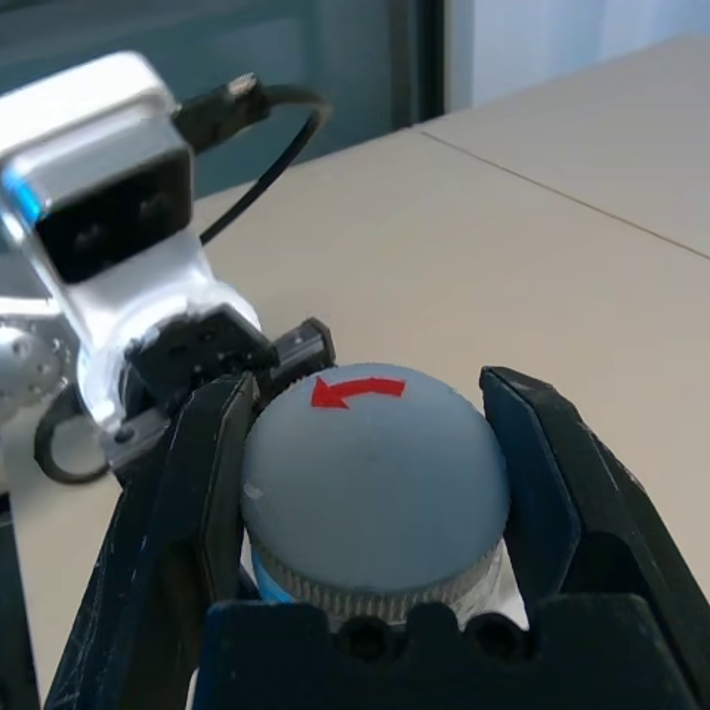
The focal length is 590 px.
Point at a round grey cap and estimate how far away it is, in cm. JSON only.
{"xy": [373, 472], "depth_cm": 10.3}
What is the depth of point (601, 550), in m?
0.081
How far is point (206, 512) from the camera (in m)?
0.083
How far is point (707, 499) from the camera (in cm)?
34.1
